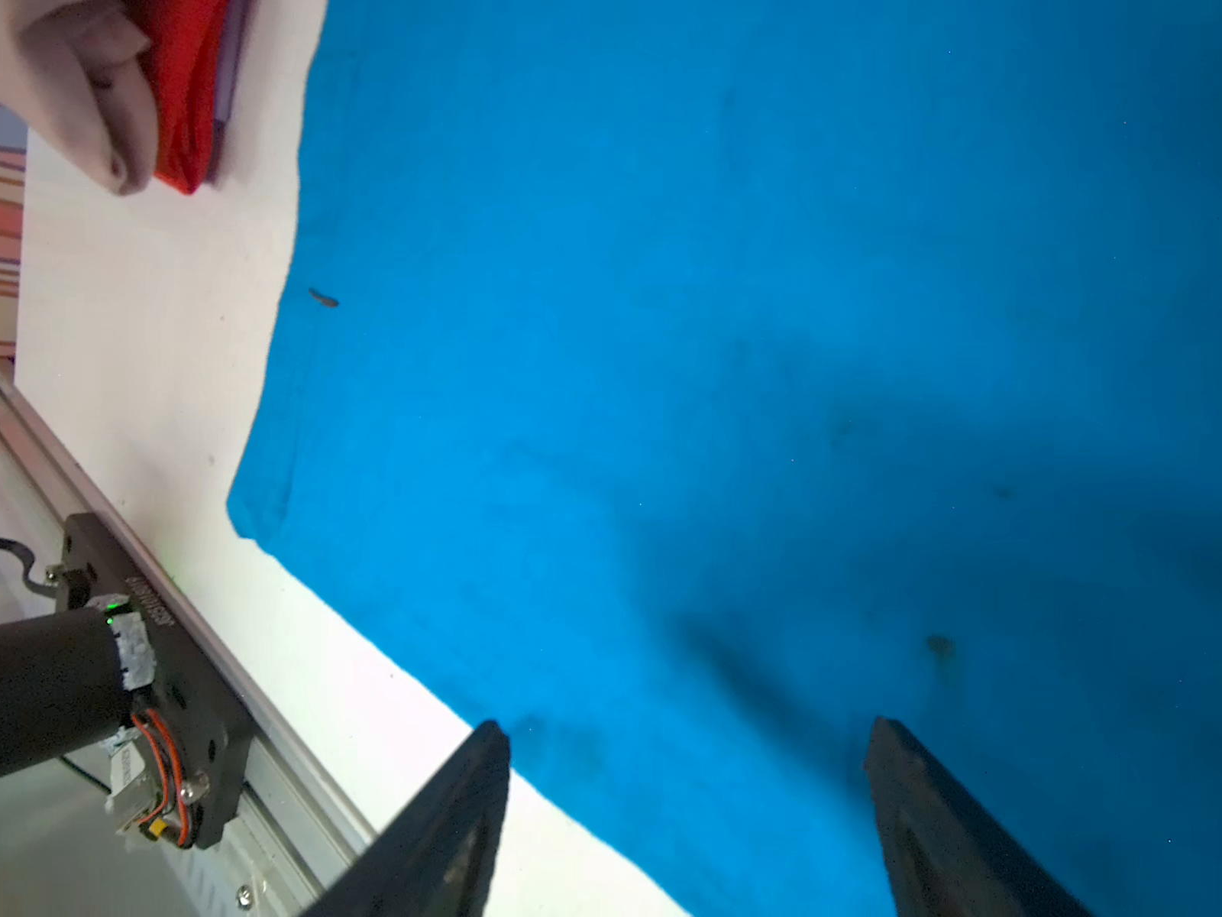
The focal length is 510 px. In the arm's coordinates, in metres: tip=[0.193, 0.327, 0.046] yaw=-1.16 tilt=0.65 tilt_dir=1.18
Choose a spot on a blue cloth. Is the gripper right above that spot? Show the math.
Blue cloth: pixel (872, 358)
Going straight down, the gripper lands at: (740, 679)
Offset right in the image ≈ 0.030 m
Offset up in the image ≈ 0.070 m
Image right, in the arm's axes = (cos(yaw), sin(yaw)) = (cos(-1.16), sin(-1.16)) = (0.399, -0.917)
Image up, in the arm's axes = (-sin(yaw), cos(yaw)) = (0.917, 0.399)
Move = offset right · image right + offset up · image up = 0.030 · (0.399, -0.917) + 0.070 · (0.917, 0.399) = (0.076, 0.000) m
New position = tip + move = (0.193, 0.327) + (0.076, 0.000) = (0.269, 0.327) m
Distance to move = √(0.076² + 0.000²) = 0.076 m
Lined up (within 0.02 m)? 0.076 ≥ 0.02, so no
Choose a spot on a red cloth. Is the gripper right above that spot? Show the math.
Red cloth: pixel (179, 109)
Going straight down, the gripper lands at: (740, 679)
Offset right in the image ≈ -0.219 m
Offset up in the image ≈ 0.175 m
Image right, in the arm's axes = (cos(yaw), sin(yaw)) = (cos(-1.16), sin(-1.16)) = (0.399, -0.917)
Image up, in the arm's axes = (-sin(yaw), cos(yaw)) = (0.917, 0.399)
Move = offset right · image right + offset up · image up = -0.219 · (0.399, -0.917) + 0.175 · (0.917, 0.399) = (0.073, 0.271) m
New position = tip + move = (0.193, 0.327) + (0.073, 0.271) = (0.266, 0.598) m
Distance to move = √(0.073² + 0.271²) = 0.281 m
Lined up (within 0.02 m)? 0.281 ≥ 0.02, so no
